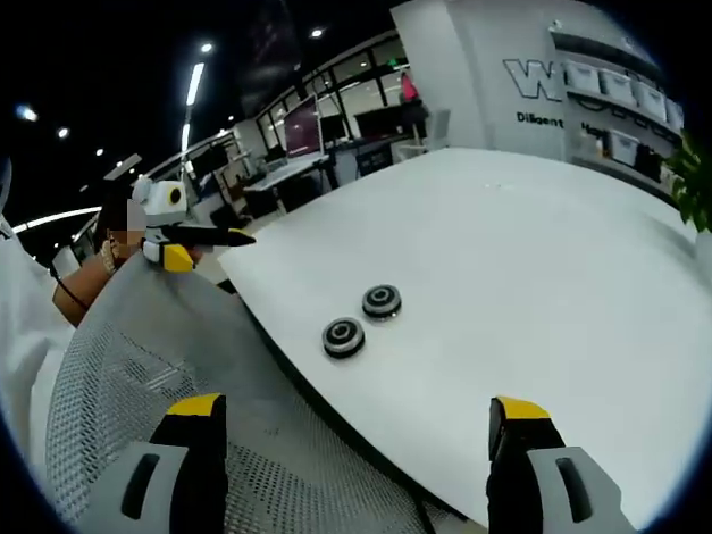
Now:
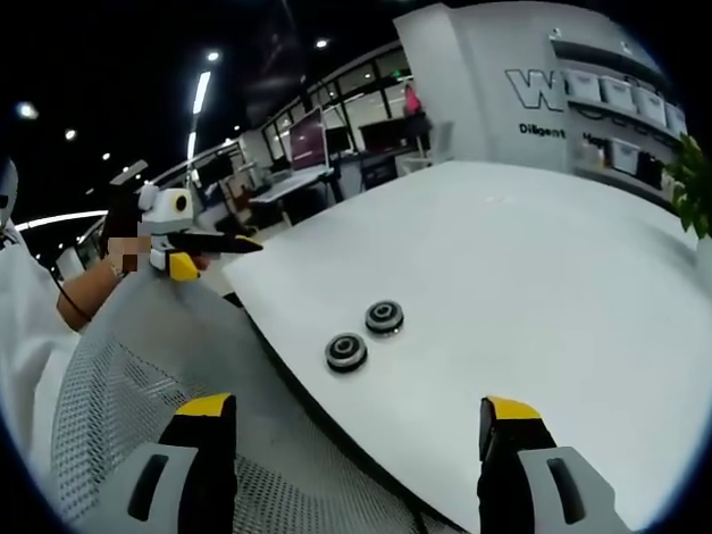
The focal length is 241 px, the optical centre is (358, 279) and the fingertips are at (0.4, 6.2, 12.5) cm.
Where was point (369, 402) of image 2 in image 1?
[367, 388]
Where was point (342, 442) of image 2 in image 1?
[341, 429]
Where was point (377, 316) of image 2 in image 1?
[374, 300]
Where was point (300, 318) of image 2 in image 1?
[296, 305]
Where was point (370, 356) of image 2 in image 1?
[368, 341]
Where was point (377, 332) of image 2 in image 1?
[374, 316]
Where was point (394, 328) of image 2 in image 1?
[392, 313]
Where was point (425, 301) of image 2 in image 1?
[423, 288]
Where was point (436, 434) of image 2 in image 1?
[437, 422]
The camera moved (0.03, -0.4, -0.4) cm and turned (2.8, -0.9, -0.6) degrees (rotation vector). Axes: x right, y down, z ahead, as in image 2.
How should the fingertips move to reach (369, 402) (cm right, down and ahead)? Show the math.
Same point in image 1: (367, 388)
Lens distortion: small
Corrected for the turn = (367, 388) rotated by (-2.8, 0.9, 0.6) degrees = (370, 403)
Disparity in x = 370 - 369 = 1 px, too small to triangulate
Depth ~ 19.9 cm
Right of the camera ~ 1.0 cm
Down from the camera ~ 11.2 cm
Offset = (right, down, depth) - fingertips = (1.0, 11.2, 19.9) - (0.4, 6.2, 12.5) = (0.6, 5.0, 7.4) cm
If I closed now, would that point be between the fingertips? no
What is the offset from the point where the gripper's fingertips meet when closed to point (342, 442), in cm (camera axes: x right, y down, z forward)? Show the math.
Same point in image 1: (341, 429)
Lens distortion: too large to triangulate
Depth ~ 17.9 cm
Right of the camera ~ -1.4 cm
Down from the camera ~ 14.5 cm
Offset = (right, down, depth) - fingertips = (-1.4, 14.5, 17.9) - (0.4, 6.2, 12.5) = (-1.8, 8.3, 5.4) cm
If I closed now, would that point be between the fingertips? no
